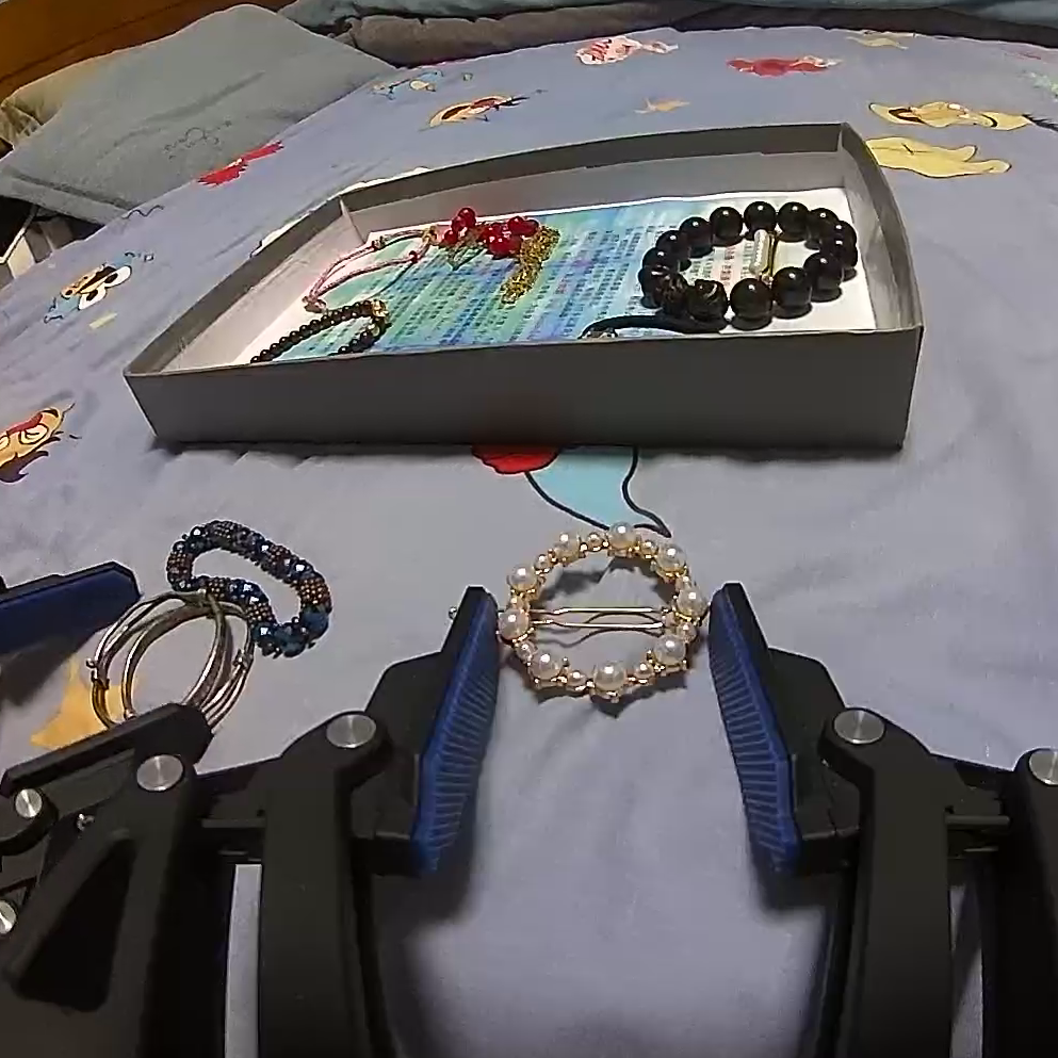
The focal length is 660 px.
[INFO] deeper of the pearl hair clip located at (673, 625) and the grey pillow: The grey pillow.
[INFO] true width of the pearl hair clip located at (673, 625): 3.9 centimeters.
[INFO] the grey pillow located at (200, 97) ↔ the pearl hair clip located at (673, 625) distance: 109.1 centimeters.
